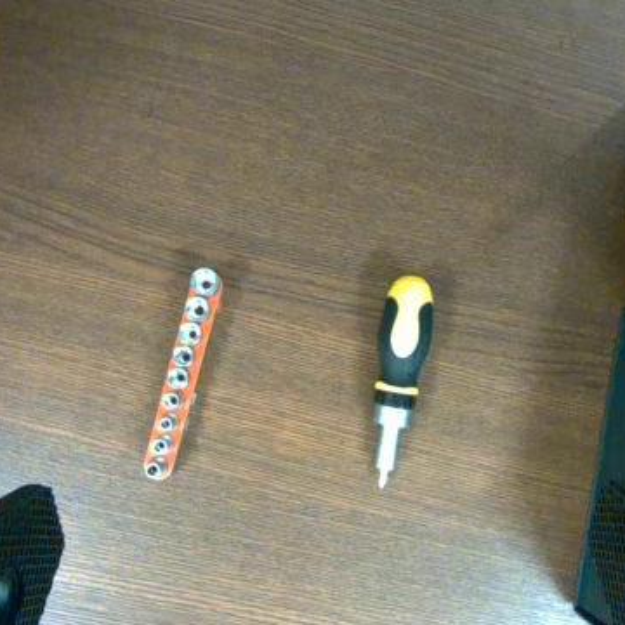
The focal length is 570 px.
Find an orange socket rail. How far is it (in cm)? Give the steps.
Pixel: (207, 289)
Edge pixels: (156, 478), (211, 270)
Span in pixels = √((211 - 156)² + (478 - 270)²) = 215 px
Actual span ≈ 11.8 cm
Depth = focal length × actual span / span in pixels = 570 × 11.8 / 215 = 31.3 cm
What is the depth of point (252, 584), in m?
0.315
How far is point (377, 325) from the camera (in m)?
0.341
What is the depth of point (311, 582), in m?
0.316
